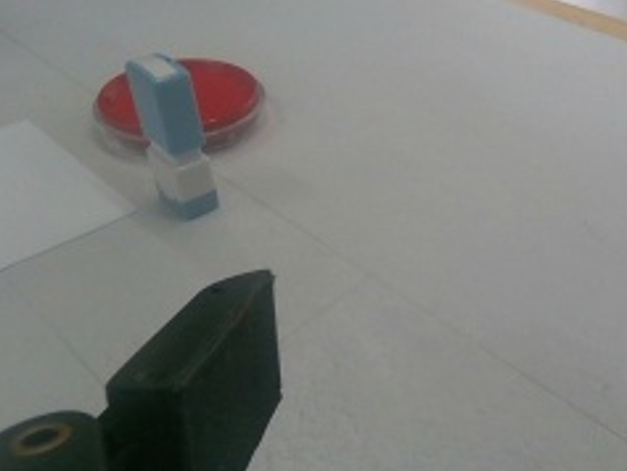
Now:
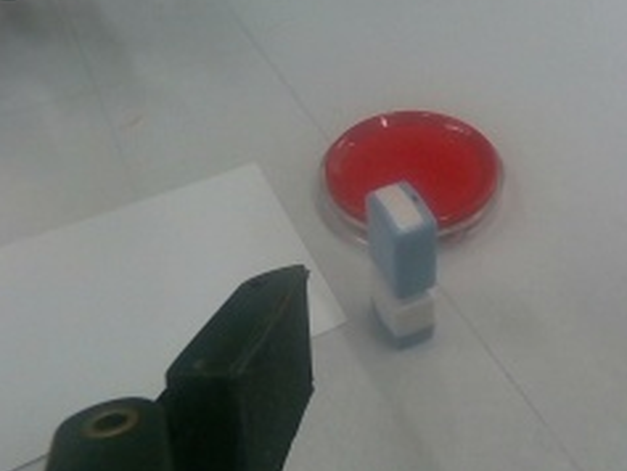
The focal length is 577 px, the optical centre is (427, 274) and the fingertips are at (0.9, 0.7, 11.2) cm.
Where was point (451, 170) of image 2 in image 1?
[215, 92]
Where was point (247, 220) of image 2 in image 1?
[24, 159]
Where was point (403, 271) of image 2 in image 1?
[169, 121]
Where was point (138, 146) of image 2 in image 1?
out of view
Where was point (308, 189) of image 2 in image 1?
[84, 130]
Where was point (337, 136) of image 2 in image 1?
[102, 85]
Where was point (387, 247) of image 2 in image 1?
[149, 96]
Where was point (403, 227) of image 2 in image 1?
[159, 76]
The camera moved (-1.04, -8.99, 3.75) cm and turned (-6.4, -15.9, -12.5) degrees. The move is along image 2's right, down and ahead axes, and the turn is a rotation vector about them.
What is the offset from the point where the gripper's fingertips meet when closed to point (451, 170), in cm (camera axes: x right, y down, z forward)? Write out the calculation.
Match in image 1: (215, 92)
Lens distortion: small
Corrected for the turn = (215, 92) rotated by (6.4, 15.9, 12.5) degrees = (428, 5)
Shift in y = 5 - 170 = -165 px
Pixels from centre = 5 - 274 = -269 px
Depth = (focal length * move down - pixels from centre * move ahead) / shift = (577 * (-8.99) - (-269) * 3.75) / (-165) = (-5187.23 - (-1008.75)) / (-165) = -4178.48 / (-165) = 25.3 cm
Right of the camera = (x - centre x) * depth / focal length = (451 - 427) * 25.3 / 577 = 1.1 cm
Down from the camera = (y - centre y) * depth / focal length = (170 - 274) * 25.3 / 577 = -4.6 cm
From the fingertips = (right, down, depth) - fingertips = (1.1, -4.6, 25.3) - (0.9, 0.7, 11.2) = (0.2, -5.3, 14.1) cm
Between the fingers? no
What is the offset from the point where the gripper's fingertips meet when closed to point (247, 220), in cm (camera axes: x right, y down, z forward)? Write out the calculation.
Match in image 1: (24, 159)
Lens distortion: small
Corrected for the turn = (24, 159) rotated by (6.4, 15.9, 12.5) degrees = (254, 49)
Shift in y = 49 - 220 = -171 px
Pixels from centre = 49 - 274 = -225 px
Depth = (focal length * move down - pixels from centre * move ahead) / shift = (577 * (-8.99) - (-225) * 3.75) / (-171) = (-5187.23 - (-843.75)) / (-171) = -4343.48 / (-171) = 25.4 cm
Right of the camera = (x - centre x) * depth / focal length = (247 - 427) * 25.4 / 577 = -7.9 cm
Down from the camera = (y - centre y) * depth / focal length = (220 - 274) * 25.4 / 577 = -2.4 cm
From the fingertips = (right, down, depth) - fingertips = (-7.9, -2.4, 25.4) - (0.9, 0.7, 11.2) = (-8.8, -3.1, 14.2) cm
Between the fingers? no
